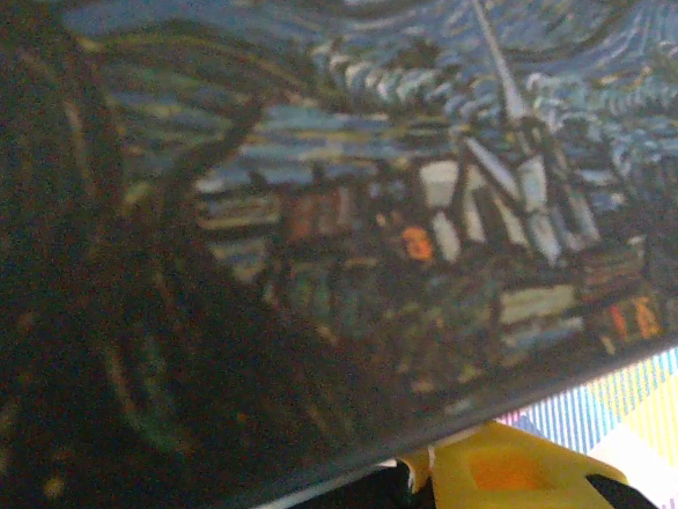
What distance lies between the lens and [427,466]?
0.065 m

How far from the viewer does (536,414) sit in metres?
0.651

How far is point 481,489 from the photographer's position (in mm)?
60

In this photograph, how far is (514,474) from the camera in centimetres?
6.8

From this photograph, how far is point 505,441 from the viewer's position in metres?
0.072

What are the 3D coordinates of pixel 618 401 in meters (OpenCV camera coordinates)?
(0.364, 0.192, 0.589)

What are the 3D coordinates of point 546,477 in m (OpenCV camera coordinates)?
(0.029, 0.031, 0.062)

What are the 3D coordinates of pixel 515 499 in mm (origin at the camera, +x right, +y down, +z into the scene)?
(23, 31, 58)

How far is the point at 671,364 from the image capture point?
559 millimetres

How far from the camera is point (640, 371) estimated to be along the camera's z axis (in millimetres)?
578

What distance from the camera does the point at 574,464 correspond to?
0.065m

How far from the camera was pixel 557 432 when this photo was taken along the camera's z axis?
2.064 ft
